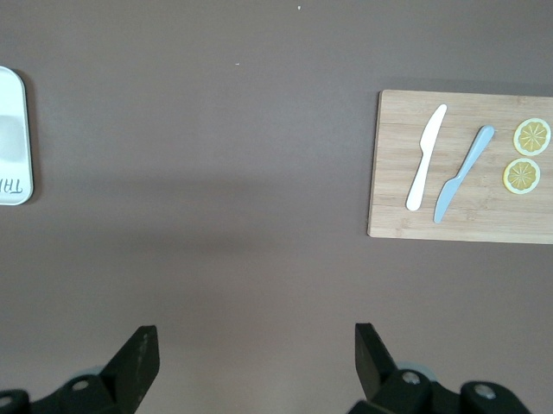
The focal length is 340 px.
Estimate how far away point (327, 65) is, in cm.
52.6
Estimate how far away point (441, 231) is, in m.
0.56
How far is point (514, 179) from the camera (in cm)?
54.5
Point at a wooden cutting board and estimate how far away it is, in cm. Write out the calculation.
Pixel: (388, 172)
Endpoints: (459, 240), (466, 93)
Apparent span = √((466 − 459)² + (240 − 93)²) = 147 px
True span ≈ 24.0 cm
Depth = focal length × true span / apparent span = 340 × 24.0 / 147 = 55.5 cm
